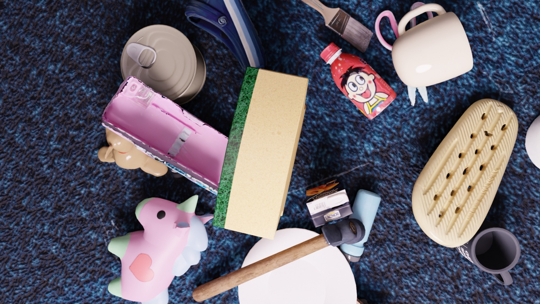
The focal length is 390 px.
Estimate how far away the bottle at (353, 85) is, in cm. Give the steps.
Endpoints: (325, 47), (385, 108)
Actual size ≈ 14.1 cm
Apparent size = sqrt((385 - 325)^2 + (108 - 47)^2) = 86 px
Distance = focal length * actual size / apparent size = 390 * 14.1 / 86 = 63.9 cm
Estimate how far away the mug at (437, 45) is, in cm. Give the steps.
Endpoints: (429, 3), (429, 86)
Actual size ≈ 12.7 cm
Apparent size = 86 - 3 = 83 px
Distance = focal length * actual size / apparent size = 390 * 12.7 / 83 = 59.7 cm
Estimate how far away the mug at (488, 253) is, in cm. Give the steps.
Endpoints: (457, 247), (510, 284)
Actual size ≈ 10.5 cm
Apparent size = sqrt((510 - 457)^2 + (284 - 247)^2) = 65 px
Distance = focal length * actual size / apparent size = 390 * 10.5 / 65 = 63.0 cm
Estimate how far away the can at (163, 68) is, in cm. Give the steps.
Endpoints: (126, 43), (205, 79)
Actual size ≈ 15.0 cm
Apparent size = sqrt((205 - 126)^2 + (79 - 43)^2) = 87 px
Distance = focal length * actual size / apparent size = 390 * 15.0 / 87 = 67.2 cm
